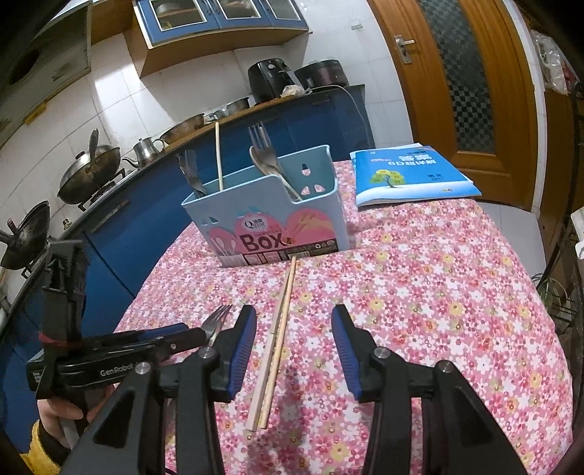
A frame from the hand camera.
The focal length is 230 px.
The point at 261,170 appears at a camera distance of 234mm.
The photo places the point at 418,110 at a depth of 920mm.
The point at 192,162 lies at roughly 276mm from the camera.
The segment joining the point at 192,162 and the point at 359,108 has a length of 1317mm.
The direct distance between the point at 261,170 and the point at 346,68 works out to 1474mm.
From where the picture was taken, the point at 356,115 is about 1140mm away.
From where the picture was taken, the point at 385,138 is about 1293mm away.
